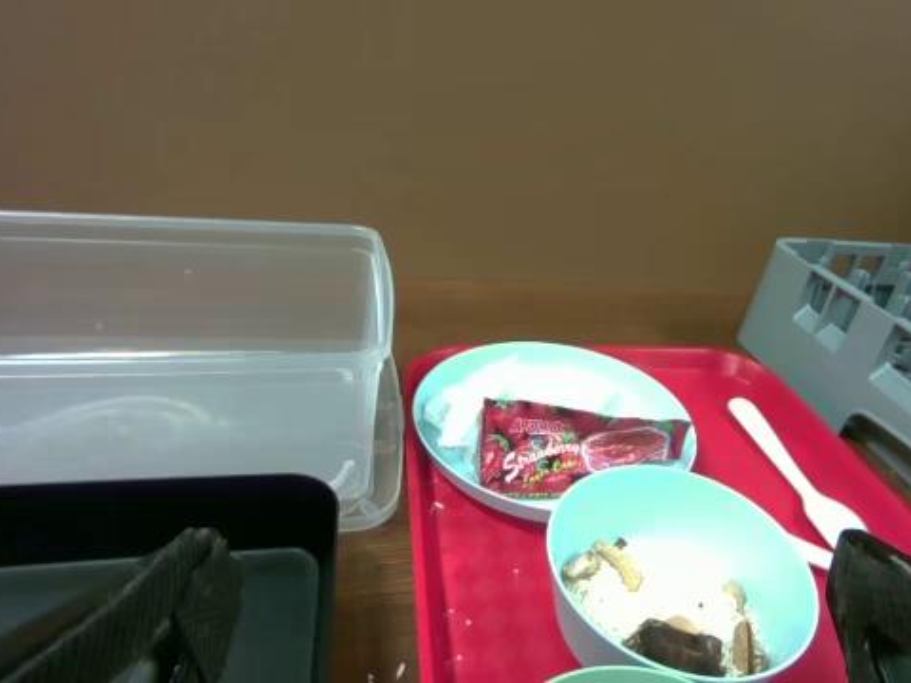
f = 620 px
Q1. Would moving the gripper 10 cm in its pointing direction leave it still before the wrapper near (572, 446)?
A1. yes

Q2. How far do the fingertips need to slide left or right to match up with the spoon near (784, 461) (cm)? No need to be exact.
A2. 17 cm to the right or so.

Q3. how far is the hand from the small bowl near (674, 522) at the finger tips
[cm] No need to be exact.
A3. That's about 25 cm.

Q4. Q: lateral offset of the wrapper near (572, 446) from the end effector's fingertips. [cm] No need to be exact.
A4. 2 cm to the right, approximately.

Q5. How deep is the spoon near (784, 461) relative to the fingertips, in the gripper's pointing direction (cm)? No need to be exact.
A5. 27 cm or so.

